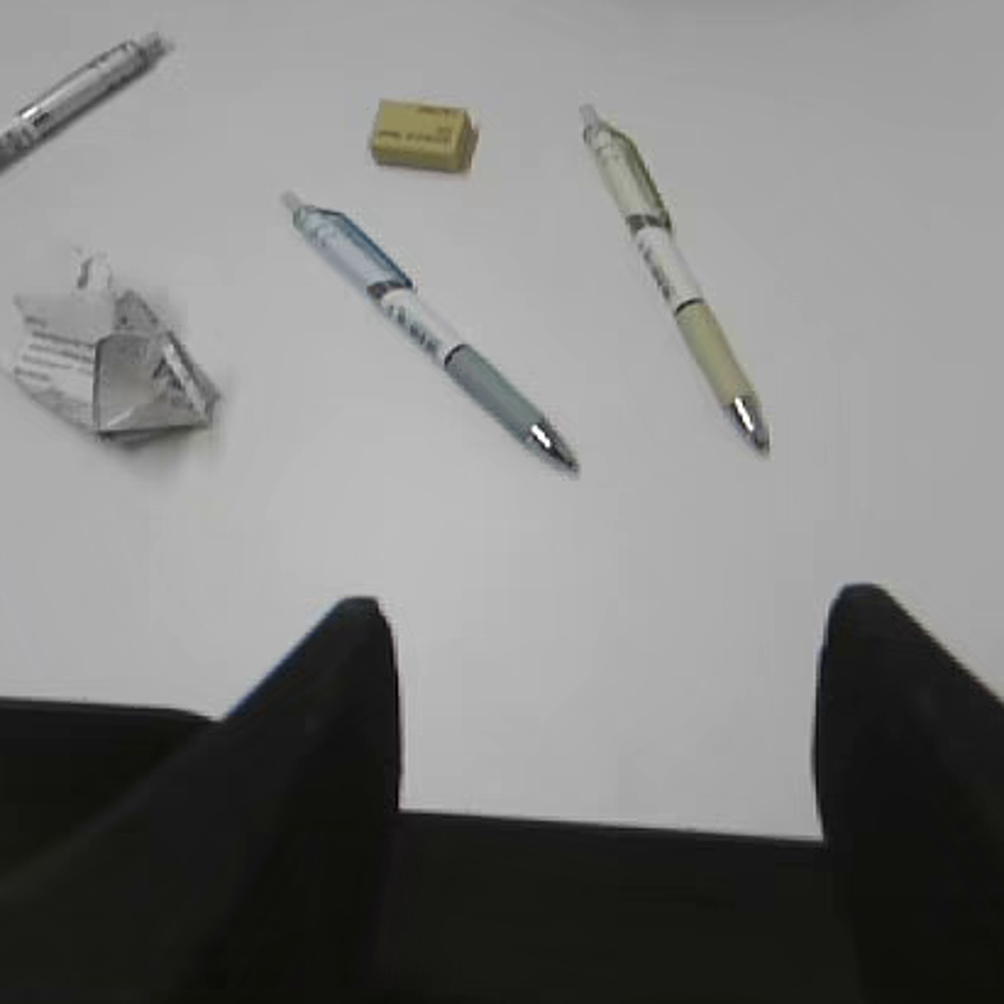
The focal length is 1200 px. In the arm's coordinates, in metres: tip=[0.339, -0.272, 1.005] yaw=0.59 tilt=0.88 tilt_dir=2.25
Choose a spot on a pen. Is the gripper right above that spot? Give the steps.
Pen: pixel (328, 230)
Going straight down, the gripper lands at: (692, 893)
Gap right in the image ≈ -0.113 m
Gap up in the image ≈ 0.212 m
Image right, in the arm's axes = (cos(yaw), sin(yaw)) = (cos(0.59), sin(0.59)) = (0.831, 0.556)
Image up, in the arm's axes = (-sin(yaw), cos(yaw)) = (-0.556, 0.831)
Move = gap right · image right + gap up · image up = -0.113 · (0.831, 0.556) + 0.212 · (-0.556, 0.831) = (-0.212, 0.113) m
Goal = tip + move = (0.339, -0.272) + (-0.212, 0.113) = (0.127, -0.159) m
Distance to move = √((-0.212)² + 0.113²) = 0.240 m
Lined up (within 0.02 m)? 0.240 ≥ 0.02, so no
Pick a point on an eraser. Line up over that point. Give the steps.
Eraser: pixel (414, 133)
Going straight down, the gripper lands at: (692, 893)
Gap right in the image ≈ -0.085 m
Gap up in the image ≈ 0.249 m
Image right, in the arm's axes = (cos(yaw), sin(yaw)) = (cos(0.59), sin(0.59)) = (0.831, 0.556)
Image up, in the arm's axes = (-sin(yaw), cos(yaw)) = (-0.556, 0.831)
Move = gap right · image right + gap up · image up = -0.085 · (0.831, 0.556) + 0.249 · (-0.556, 0.831) = (-0.209, 0.160) m
Goal = tip + move = (0.339, -0.272) + (-0.209, 0.160) = (0.130, -0.112) m
Distance to move = √((-0.209)² + 0.160²) = 0.263 m
Already lined up (within 0.02 m)? 0.263 ≥ 0.02, so no
